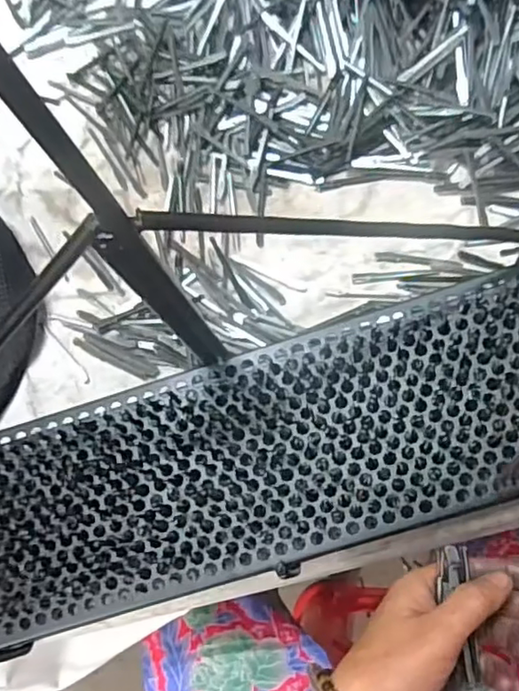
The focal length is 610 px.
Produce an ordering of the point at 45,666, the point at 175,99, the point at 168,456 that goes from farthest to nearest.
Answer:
the point at 175,99
the point at 45,666
the point at 168,456

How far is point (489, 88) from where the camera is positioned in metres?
0.499

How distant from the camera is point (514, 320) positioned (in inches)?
15.11

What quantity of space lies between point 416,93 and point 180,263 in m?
0.231

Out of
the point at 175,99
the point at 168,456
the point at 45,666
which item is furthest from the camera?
the point at 175,99

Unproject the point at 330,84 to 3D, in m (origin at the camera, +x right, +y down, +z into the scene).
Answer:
(0.061, -0.206, 0.544)

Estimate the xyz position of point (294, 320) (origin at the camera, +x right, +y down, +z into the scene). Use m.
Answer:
(0.028, -0.015, 0.487)

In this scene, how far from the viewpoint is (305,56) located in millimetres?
556

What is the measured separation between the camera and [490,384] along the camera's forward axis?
1.225ft

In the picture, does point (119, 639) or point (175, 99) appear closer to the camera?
point (119, 639)

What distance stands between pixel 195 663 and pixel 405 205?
408 millimetres

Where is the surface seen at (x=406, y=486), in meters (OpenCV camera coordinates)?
(0.091, 0.089, 0.362)

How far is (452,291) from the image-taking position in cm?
40.6

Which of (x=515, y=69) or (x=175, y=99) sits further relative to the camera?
(x=175, y=99)

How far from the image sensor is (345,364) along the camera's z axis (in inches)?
15.50

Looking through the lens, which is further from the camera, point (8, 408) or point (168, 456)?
point (8, 408)

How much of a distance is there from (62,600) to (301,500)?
166 mm

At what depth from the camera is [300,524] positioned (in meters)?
0.368

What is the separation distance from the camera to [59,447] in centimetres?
41.6

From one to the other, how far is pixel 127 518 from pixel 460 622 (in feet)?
0.705

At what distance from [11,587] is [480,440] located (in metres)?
0.315

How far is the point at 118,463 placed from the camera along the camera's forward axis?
401 mm

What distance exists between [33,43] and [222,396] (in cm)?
40.5
